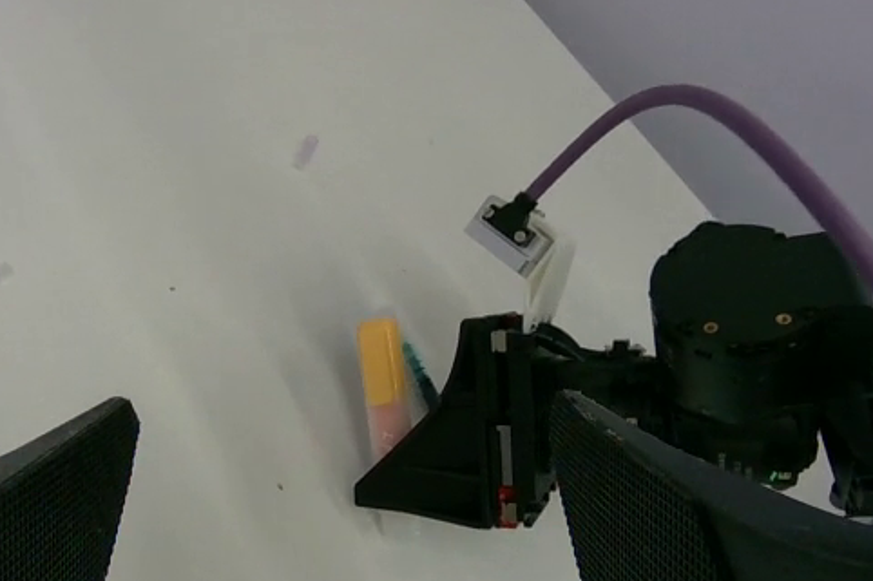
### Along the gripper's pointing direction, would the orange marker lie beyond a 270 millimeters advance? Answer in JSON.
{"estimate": false}

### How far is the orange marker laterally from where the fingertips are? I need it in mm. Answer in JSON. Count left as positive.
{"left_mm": -22}

